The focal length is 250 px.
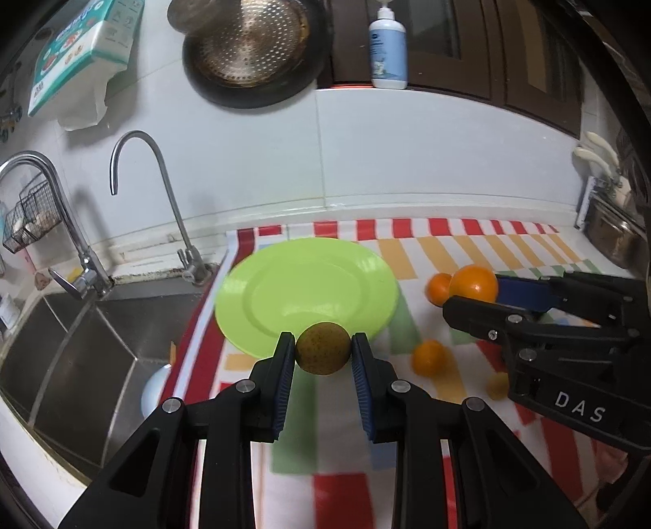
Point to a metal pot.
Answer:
(614, 240)

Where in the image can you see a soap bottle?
(387, 49)

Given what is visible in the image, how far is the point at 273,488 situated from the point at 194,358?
165 mm

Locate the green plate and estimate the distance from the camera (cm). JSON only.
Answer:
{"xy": [305, 293], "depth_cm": 30.8}

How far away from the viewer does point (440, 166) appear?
1.236 ft

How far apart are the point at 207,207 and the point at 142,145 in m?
0.182

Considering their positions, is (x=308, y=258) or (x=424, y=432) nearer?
(x=424, y=432)

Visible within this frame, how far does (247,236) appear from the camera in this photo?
0.418 m

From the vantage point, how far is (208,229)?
419 millimetres

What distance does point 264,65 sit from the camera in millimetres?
238

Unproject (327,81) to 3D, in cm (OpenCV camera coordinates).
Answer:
(0.9, -33.7, 33.6)

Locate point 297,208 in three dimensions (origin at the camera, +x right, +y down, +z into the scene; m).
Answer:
(-0.044, -0.117, 0.420)

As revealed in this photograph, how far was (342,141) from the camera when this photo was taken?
352 mm

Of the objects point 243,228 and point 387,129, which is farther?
point 243,228

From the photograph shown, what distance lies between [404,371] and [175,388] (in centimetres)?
23.4

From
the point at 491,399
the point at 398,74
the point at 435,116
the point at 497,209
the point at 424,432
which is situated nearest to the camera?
the point at 424,432

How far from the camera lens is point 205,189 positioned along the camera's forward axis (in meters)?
0.385

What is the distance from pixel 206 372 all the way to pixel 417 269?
299mm

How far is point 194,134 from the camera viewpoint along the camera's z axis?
32.2cm

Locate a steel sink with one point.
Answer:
(77,350)

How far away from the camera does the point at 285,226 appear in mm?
418

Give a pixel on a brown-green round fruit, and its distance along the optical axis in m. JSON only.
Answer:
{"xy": [324, 348], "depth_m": 0.112}
